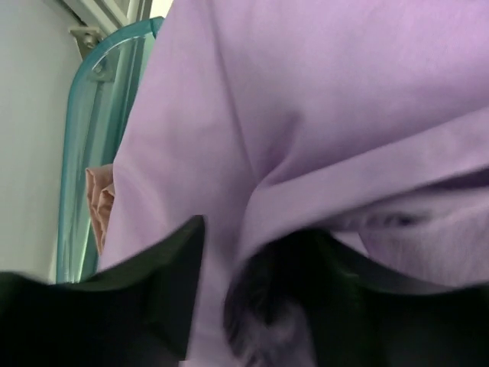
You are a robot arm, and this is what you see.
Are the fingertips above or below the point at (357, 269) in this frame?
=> The fingertips appear above the point at (357, 269) in the frame.
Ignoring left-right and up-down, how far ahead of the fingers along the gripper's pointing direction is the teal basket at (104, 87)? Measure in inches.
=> Approximately 6.5 in.
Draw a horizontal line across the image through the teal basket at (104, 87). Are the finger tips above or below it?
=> In the image, the finger tips are below the teal basket at (104, 87).
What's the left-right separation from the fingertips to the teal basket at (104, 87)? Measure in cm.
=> It comes to 13.8 cm left.
